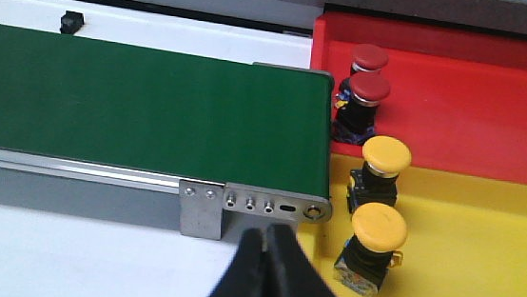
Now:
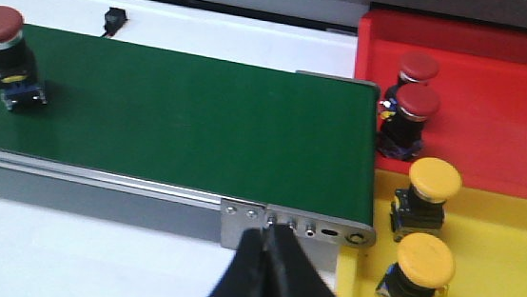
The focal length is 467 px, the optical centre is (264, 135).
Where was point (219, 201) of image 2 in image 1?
[177, 183]
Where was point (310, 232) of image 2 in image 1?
[268, 209]
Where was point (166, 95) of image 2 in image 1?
[124, 85]
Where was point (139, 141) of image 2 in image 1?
[95, 127]
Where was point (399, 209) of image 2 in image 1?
[354, 188]
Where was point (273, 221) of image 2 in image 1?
[232, 200]
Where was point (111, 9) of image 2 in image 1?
[68, 12]
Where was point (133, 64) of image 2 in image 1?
[90, 56]
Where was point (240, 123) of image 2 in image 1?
[198, 109]
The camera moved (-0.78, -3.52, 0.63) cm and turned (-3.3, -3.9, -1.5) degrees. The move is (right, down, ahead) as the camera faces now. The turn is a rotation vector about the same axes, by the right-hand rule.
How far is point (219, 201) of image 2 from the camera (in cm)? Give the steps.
In image 1: (177, 183)
Lens distortion: small
With the camera's turn undone = (177, 183) rotated by (3.3, 3.9, 1.5) degrees = (209, 154)
Disparity in y = 154 − 201 = -47 px
Pixels from centre = 154 − 135 = 19 px
Depth = (focal length × move down − pixels from centre × move ahead) ÷ disparity = (467 × (-3.52) − 19 × 0.63) ÷ (-47) = (-1643.84 − 11.97) ÷ (-47) = -1655.81 ÷ (-47) = 35.2 cm
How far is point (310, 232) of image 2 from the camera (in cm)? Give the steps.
In image 1: (268, 209)
Lens distortion: small
With the camera's turn undone = (268, 209) rotated by (3.3, 3.9, 1.5) degrees = (298, 182)
Disparity in y = 182 − 232 = -50 px
Pixels from centre = 182 − 135 = 47 px
Depth = (focal length × move down − pixels from centre × move ahead) ÷ disparity = (467 × (-3.52) − 47 × 0.63) ÷ (-50) = (-1643.84 − 29.61) ÷ (-50) = -1673.45 ÷ (-50) = 33.5 cm
